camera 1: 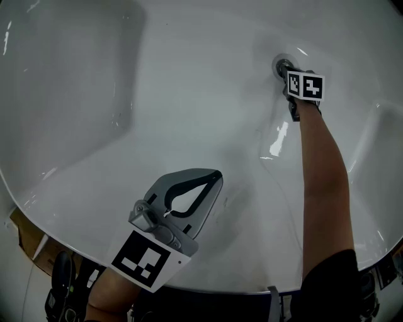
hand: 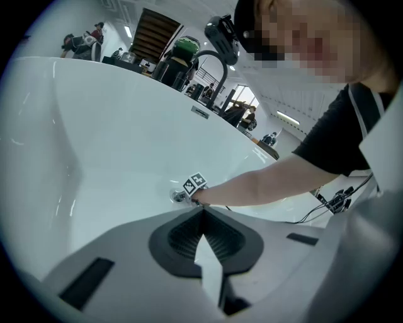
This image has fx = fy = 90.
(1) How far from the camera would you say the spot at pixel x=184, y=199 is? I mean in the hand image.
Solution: 45 centimetres
